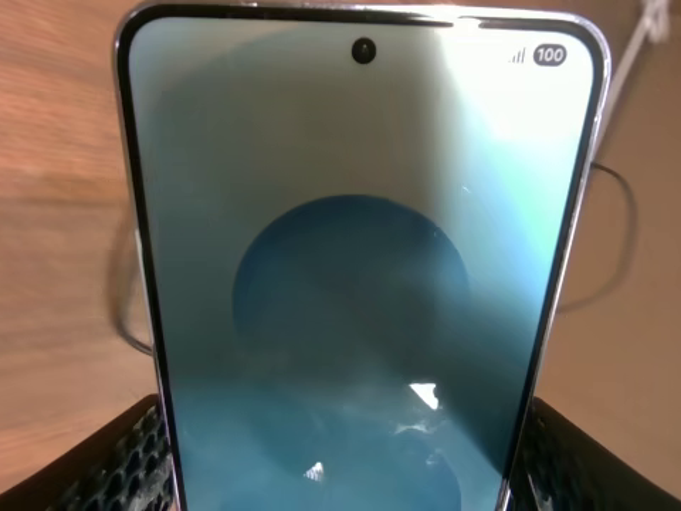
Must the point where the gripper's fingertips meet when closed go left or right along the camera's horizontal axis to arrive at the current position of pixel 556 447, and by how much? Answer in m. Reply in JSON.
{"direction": "right", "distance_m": 0.036}

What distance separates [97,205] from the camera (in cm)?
21.7

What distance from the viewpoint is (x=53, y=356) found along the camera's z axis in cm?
23.2

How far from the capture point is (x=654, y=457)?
761 millimetres

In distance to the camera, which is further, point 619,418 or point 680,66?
point 619,418

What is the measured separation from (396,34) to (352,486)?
8.2cm

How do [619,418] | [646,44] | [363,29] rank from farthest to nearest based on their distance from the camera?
[619,418] > [646,44] > [363,29]

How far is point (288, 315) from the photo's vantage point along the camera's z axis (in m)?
0.079

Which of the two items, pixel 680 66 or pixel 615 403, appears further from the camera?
pixel 615 403

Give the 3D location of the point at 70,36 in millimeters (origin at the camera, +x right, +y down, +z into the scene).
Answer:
(-108, -88, 183)

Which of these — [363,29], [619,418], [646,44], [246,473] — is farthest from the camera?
[619,418]

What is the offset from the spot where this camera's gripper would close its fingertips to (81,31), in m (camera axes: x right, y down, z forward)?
(-0.104, -0.124, 0.090)

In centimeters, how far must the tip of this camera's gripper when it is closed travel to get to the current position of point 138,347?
20.9

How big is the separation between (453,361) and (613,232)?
0.844m

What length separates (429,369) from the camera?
8.2 cm

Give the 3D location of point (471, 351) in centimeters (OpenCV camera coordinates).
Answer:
(2.3, 1.7, 8.1)

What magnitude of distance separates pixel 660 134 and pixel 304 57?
2.875ft

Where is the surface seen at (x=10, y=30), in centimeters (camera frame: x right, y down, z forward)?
(-12.2, -8.3, 16.9)

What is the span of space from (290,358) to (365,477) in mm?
31

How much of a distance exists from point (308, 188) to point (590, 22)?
1.984ft

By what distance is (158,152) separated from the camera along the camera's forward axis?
69mm

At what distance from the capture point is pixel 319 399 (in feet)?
0.277

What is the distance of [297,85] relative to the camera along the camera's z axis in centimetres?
6.6

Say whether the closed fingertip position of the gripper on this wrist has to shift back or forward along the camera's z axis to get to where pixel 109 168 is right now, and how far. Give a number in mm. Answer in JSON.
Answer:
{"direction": "forward", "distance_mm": 119}

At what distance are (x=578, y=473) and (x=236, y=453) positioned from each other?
0.196 ft

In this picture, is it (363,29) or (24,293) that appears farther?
(24,293)

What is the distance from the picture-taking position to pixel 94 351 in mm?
247
